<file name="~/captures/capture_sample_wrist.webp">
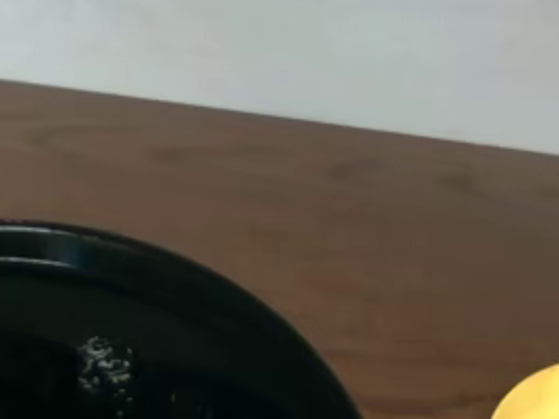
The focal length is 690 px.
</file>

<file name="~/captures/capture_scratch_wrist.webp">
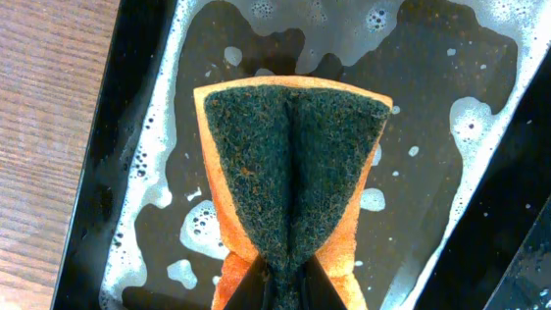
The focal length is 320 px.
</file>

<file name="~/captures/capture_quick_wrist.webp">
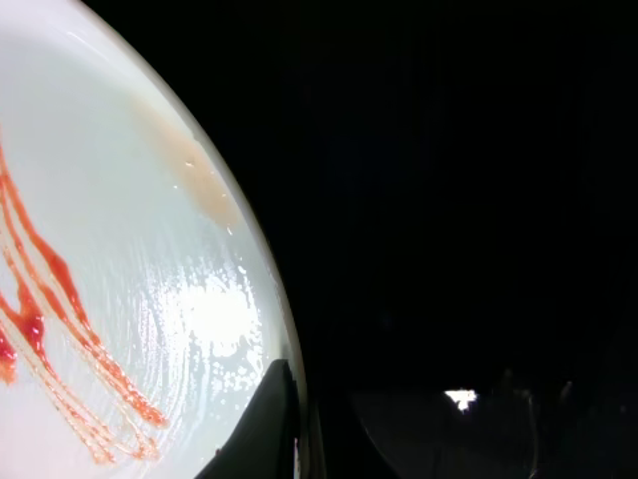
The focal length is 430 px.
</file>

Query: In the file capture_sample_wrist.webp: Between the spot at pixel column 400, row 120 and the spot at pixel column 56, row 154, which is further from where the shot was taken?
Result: the spot at pixel column 400, row 120
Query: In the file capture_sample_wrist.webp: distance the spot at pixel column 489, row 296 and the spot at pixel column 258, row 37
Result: approximately 11.7 inches
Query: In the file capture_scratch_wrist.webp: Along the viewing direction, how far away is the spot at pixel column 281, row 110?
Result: approximately 3.4 inches
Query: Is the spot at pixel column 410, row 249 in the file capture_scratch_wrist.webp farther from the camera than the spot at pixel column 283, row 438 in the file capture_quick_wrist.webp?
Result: yep
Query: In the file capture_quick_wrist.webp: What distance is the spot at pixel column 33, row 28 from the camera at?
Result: approximately 3.8 inches
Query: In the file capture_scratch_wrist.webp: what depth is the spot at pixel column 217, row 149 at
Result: approximately 3.3 inches
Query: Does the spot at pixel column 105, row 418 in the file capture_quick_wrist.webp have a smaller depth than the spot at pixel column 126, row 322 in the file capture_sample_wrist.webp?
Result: yep
